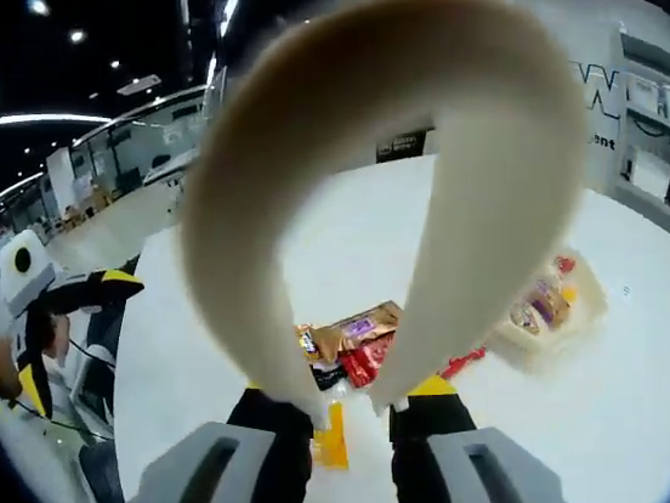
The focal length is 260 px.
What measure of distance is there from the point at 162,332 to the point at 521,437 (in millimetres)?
395

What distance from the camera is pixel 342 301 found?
0.970 ft

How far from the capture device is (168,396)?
18.1 centimetres

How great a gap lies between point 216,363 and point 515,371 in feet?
0.959

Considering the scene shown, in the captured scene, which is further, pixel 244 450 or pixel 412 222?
pixel 412 222

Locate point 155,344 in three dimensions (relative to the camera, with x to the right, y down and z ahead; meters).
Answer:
(-0.220, 0.113, 0.242)

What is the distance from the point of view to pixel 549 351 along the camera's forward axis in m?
0.180

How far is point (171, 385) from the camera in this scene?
193 millimetres

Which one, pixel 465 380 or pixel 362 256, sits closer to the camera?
pixel 465 380

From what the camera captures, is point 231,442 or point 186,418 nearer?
point 231,442

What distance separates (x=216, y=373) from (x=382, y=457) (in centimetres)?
17.0

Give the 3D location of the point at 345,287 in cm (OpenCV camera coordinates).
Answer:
(1.3, 4.5, 31.9)

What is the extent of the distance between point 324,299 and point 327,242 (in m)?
0.155

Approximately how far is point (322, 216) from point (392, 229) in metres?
0.163

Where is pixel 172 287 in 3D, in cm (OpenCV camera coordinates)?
(-26.1, 5.7, 34.9)

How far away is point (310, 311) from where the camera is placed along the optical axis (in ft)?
0.948

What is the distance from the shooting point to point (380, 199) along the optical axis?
638mm

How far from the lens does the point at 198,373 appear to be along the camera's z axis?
21.0 centimetres

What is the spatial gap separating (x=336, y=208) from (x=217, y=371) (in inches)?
18.13

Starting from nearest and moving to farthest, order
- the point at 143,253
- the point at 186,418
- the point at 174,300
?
the point at 186,418 < the point at 174,300 < the point at 143,253

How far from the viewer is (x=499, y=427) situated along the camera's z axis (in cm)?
13.5

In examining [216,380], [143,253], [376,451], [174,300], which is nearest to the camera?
[376,451]

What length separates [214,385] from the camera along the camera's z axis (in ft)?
0.652
